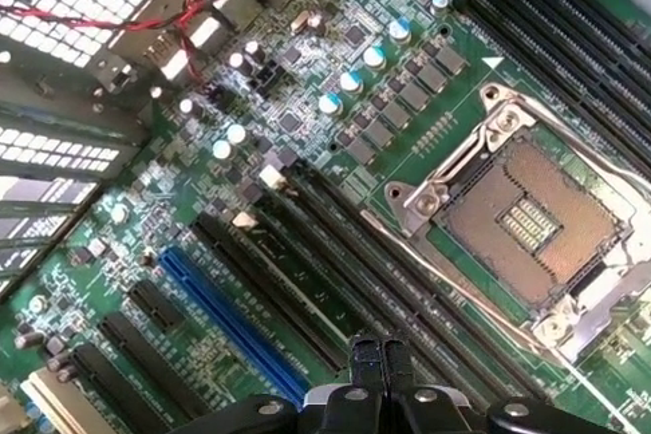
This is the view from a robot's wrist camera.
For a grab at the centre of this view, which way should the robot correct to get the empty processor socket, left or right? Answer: right
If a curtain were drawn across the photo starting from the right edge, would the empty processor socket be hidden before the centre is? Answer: yes
